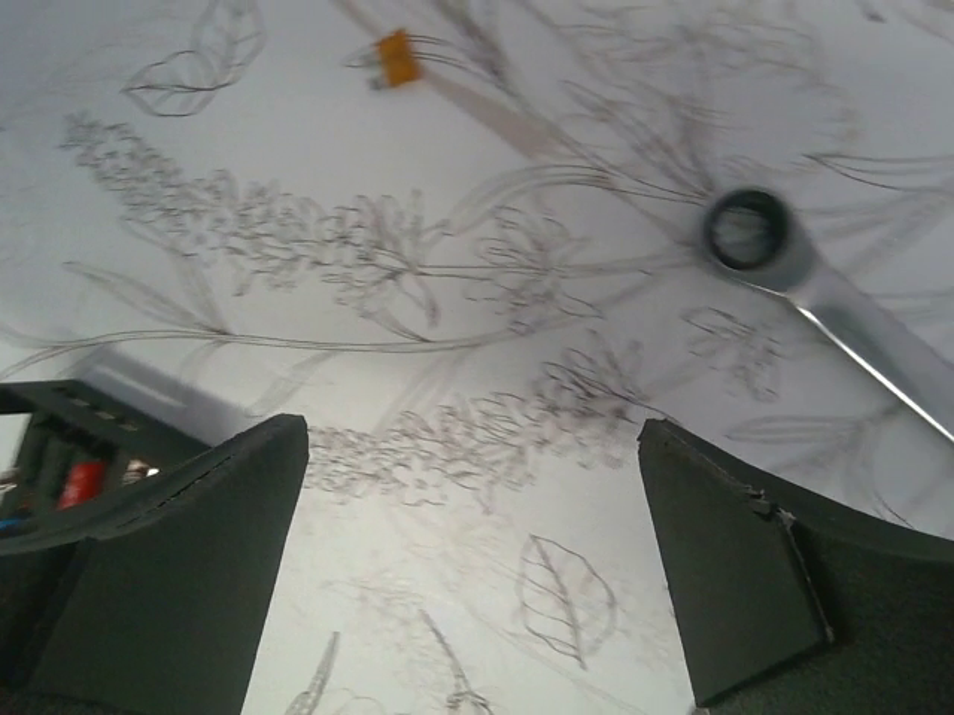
To reach the silver wrench, the hand has to go right.
Projected onto the approach axis, the distance from the fingertips to the silver wrench comes to 73 mm.
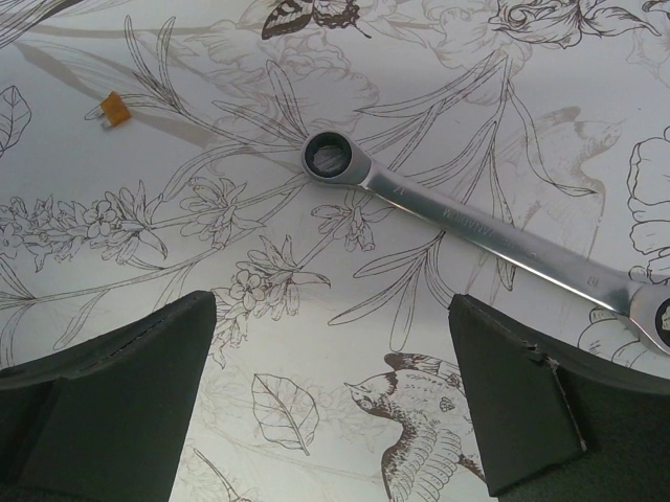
To reach the yellow fuse, the hand has to go left.
Projected onto the approach axis, the distance from the fingertips to the yellow fuse comes to 146 mm.
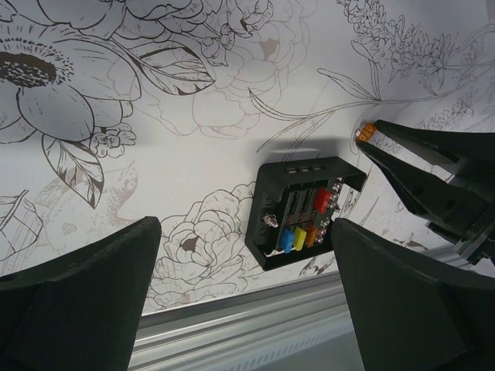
To reach the blue fuse located at (286, 243), the hand has to go right.
Projected onto the approach axis, the distance from the fingertips to the blue fuse located at (286, 243) comes to 42 mm.
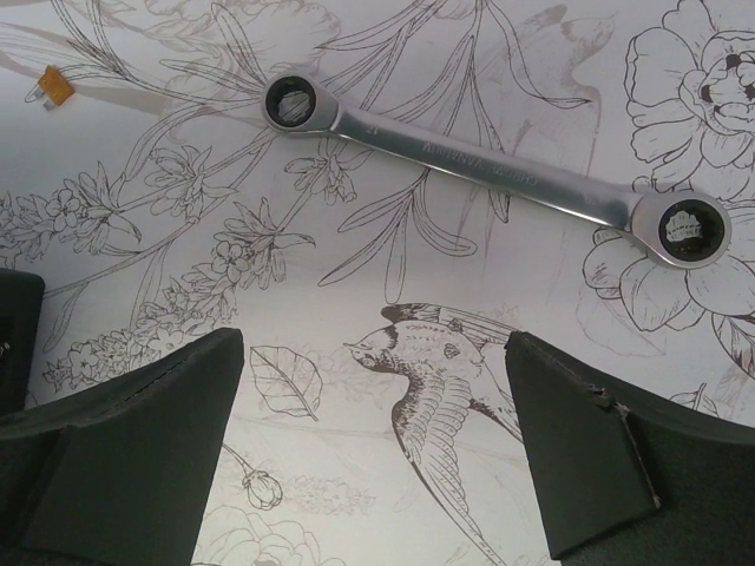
To reach the silver wrench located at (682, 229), the hand has to go right.
Projected onto the approach axis, the distance from the fingertips to the small orange fuse comes to 166 mm.
